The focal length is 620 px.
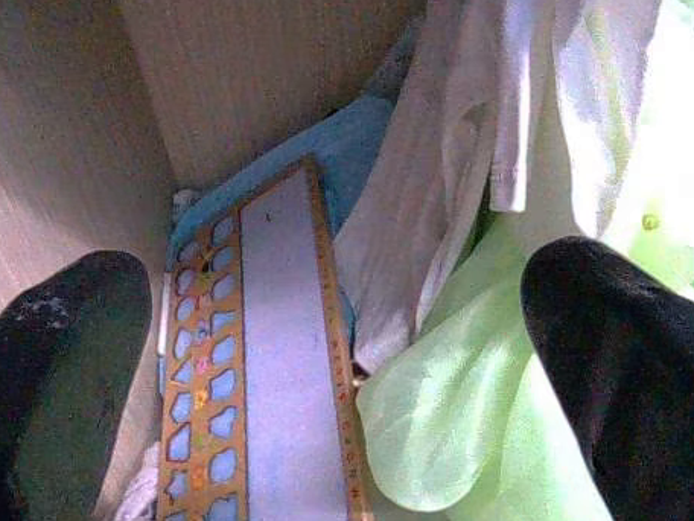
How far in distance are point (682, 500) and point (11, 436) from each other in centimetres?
6.9

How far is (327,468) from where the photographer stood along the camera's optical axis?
0.447 metres

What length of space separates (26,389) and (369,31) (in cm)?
57.0

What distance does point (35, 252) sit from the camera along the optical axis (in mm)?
427

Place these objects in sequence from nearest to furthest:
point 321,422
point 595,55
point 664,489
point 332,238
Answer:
point 664,489 → point 595,55 → point 321,422 → point 332,238

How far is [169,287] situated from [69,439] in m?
0.595

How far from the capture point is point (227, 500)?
48.3cm

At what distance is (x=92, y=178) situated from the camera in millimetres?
510

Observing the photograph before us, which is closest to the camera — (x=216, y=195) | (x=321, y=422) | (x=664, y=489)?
(x=664, y=489)

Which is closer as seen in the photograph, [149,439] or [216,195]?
[149,439]

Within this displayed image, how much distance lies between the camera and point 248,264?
0.600 metres

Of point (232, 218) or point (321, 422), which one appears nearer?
point (321, 422)

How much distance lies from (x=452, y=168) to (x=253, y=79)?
0.342 metres

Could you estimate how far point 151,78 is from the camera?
62.5 centimetres

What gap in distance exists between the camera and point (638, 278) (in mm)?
84

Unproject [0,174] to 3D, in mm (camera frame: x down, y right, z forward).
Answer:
(-57, -230, 394)

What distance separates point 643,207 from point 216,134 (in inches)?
20.32

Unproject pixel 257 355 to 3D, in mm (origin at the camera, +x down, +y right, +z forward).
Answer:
(83, -78, 539)

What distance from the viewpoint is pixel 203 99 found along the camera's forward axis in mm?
640

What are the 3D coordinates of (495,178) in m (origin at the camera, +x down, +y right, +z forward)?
(-0.033, 0.059, 0.253)

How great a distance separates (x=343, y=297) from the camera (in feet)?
1.739

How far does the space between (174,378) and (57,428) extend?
540 millimetres

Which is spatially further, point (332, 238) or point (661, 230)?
point (332, 238)
